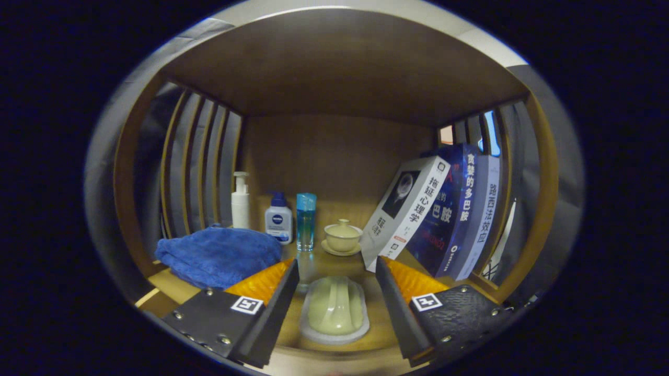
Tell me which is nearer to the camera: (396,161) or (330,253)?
(330,253)

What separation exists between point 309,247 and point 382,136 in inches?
13.89

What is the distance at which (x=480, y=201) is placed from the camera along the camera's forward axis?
198mm

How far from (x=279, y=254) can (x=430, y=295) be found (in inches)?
9.94

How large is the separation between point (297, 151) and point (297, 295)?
35.6 cm

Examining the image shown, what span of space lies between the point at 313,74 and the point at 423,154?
292 millimetres

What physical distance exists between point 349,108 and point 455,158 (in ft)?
0.841

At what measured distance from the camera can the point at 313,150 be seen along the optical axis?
1.323ft

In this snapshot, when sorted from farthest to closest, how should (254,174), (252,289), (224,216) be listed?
(254,174) → (224,216) → (252,289)

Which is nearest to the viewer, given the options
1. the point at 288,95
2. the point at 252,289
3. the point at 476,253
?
the point at 252,289

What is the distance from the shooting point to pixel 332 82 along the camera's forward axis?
9.02 inches

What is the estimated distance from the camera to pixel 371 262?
0.870ft

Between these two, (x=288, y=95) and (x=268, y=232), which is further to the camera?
(x=268, y=232)

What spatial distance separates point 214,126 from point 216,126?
0.010 meters

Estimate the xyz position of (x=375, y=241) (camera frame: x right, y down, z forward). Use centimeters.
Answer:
(6.7, 9.9, 30.7)

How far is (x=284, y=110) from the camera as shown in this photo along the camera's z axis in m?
0.358

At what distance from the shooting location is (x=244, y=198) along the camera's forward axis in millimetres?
344

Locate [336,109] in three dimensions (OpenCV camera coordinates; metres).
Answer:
(-0.006, -0.228, 0.354)

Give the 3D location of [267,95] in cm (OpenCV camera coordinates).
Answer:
(-14.7, -23.2, 26.9)

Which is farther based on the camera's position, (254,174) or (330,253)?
(254,174)

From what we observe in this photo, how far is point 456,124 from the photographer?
0.975 feet

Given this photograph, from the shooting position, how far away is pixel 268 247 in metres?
0.244

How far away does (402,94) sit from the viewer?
24.8cm
